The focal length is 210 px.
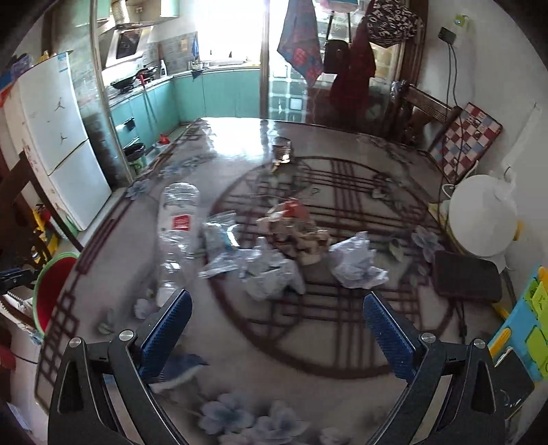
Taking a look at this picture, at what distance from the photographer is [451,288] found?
0.228m

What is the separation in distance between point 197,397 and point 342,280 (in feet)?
0.703

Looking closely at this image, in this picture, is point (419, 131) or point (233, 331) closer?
point (233, 331)

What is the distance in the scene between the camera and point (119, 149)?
4.262 feet

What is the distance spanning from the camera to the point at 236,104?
2.235 m

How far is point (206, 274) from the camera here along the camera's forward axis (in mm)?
232

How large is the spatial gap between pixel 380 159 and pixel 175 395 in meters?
0.615

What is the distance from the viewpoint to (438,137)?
0.499 metres

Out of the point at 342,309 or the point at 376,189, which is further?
the point at 376,189

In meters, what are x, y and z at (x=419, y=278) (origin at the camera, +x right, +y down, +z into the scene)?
(0.215, 0.070, 0.255)

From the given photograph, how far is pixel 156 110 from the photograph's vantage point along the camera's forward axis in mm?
1828

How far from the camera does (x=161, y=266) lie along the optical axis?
259 millimetres

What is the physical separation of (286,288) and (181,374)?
162 mm

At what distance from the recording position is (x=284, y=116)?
1.066m

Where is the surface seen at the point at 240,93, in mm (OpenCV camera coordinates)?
(-412, -1641, 2118)

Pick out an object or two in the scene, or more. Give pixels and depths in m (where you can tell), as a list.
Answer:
- metal tin (283, 151): 0.428 m
- clear plastic bottle (176, 226)
- white round appliance (480, 219)
- dark flat case (466, 281)
- torn carton (295, 223): 0.237 m

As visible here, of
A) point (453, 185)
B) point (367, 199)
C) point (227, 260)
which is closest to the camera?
point (227, 260)

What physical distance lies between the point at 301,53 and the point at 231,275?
1.026 meters
